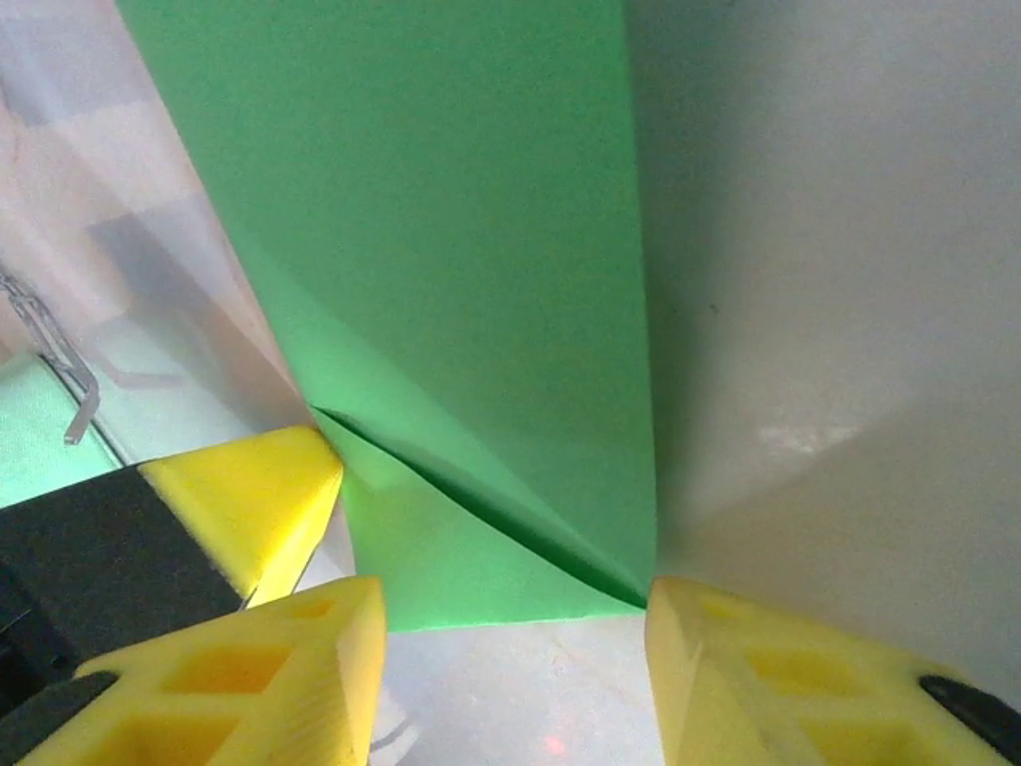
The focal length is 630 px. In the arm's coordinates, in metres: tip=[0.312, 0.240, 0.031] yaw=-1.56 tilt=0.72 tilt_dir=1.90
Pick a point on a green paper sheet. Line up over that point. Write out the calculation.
Green paper sheet: at (417, 166)
Spot straight below the gripper: (581, 536)
Gap right in the picture ≈ -0.030 m
Gap up in the picture ≈ 0.055 m
Picture right, in the arm's axes = (cos(yaw), sin(yaw)) = (cos(-1.56), sin(-1.56)) = (0.011, -1.000)
Picture up, in the arm's axes = (-sin(yaw), cos(yaw)) = (1.000, 0.011)
Move = gap right × picture right + gap up × picture up = -0.030 × (0.011, -1.000) + 0.055 × (1.000, 0.011) = (0.055, 0.031) m
New position = tip + move = (0.312, 0.240) + (0.055, 0.031) = (0.367, 0.271) m
Distance to move = √(0.055² + 0.031²) = 0.063 m
Lined up already (within 0.02 m)? 0.063 ≥ 0.02, so no
